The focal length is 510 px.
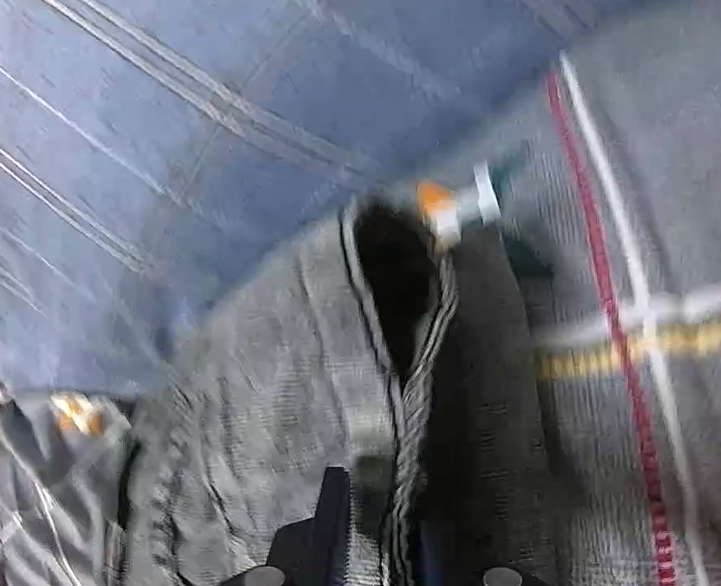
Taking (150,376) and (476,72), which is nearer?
(476,72)

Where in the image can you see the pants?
(283, 361)

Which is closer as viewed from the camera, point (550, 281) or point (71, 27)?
point (550, 281)

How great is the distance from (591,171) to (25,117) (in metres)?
0.346

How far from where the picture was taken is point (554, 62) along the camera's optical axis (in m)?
0.213

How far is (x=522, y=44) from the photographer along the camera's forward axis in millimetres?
209

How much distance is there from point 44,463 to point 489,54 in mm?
625

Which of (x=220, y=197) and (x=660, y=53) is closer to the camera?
(x=660, y=53)

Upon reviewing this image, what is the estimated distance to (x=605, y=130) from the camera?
16.8 centimetres

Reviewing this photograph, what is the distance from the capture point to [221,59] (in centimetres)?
23.7

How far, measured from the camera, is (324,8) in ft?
0.693

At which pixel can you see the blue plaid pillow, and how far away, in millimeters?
[242, 20], 220 millimeters

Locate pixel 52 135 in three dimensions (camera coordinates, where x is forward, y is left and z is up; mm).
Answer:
(288, 209, 113)

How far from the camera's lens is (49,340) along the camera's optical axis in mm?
464

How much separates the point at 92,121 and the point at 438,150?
21.4 cm

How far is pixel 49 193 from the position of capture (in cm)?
32.5

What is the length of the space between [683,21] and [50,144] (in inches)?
14.72

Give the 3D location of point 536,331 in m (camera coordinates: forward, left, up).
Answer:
(0.159, -0.058, -0.012)

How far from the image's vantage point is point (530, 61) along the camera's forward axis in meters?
0.215
